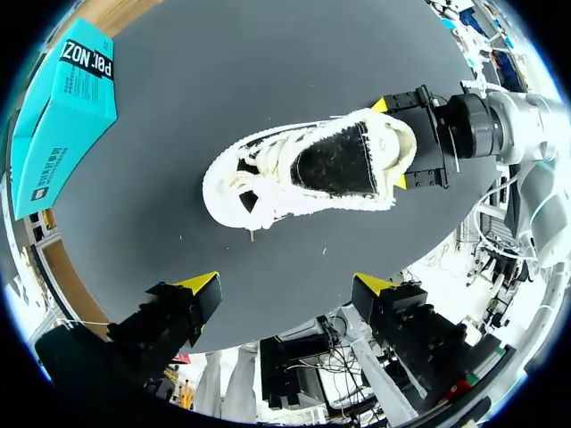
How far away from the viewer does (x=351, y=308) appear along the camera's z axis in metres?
1.048

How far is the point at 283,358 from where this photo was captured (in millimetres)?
997

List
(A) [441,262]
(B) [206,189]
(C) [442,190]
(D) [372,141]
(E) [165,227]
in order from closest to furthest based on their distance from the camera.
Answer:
(D) [372,141] < (B) [206,189] < (E) [165,227] < (C) [442,190] < (A) [441,262]

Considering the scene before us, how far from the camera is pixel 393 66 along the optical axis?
20.7 centimetres

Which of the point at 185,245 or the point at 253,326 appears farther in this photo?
the point at 253,326

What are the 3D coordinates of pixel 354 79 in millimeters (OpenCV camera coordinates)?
(96, -184, 209)

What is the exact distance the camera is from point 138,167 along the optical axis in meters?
0.202

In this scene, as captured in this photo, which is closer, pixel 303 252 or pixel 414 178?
pixel 414 178

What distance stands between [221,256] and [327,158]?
0.190 m

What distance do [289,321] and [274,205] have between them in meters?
0.230

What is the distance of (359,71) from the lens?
0.206 metres

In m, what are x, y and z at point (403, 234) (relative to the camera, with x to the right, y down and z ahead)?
(0.194, 0.041, 0.270)

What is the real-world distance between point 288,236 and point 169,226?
16.6cm

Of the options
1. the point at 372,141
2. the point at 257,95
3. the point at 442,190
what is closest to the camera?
the point at 372,141

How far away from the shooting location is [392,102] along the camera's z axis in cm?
18.3

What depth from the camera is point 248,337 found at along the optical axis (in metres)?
0.283

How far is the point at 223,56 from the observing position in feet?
0.601

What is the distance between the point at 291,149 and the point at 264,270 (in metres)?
0.178

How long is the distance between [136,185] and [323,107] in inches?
11.02

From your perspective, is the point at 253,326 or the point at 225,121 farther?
the point at 253,326

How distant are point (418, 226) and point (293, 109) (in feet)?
0.912

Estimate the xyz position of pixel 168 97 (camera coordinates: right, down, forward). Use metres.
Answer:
(-0.164, -0.154, 0.187)

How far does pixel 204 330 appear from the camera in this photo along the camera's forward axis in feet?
0.888
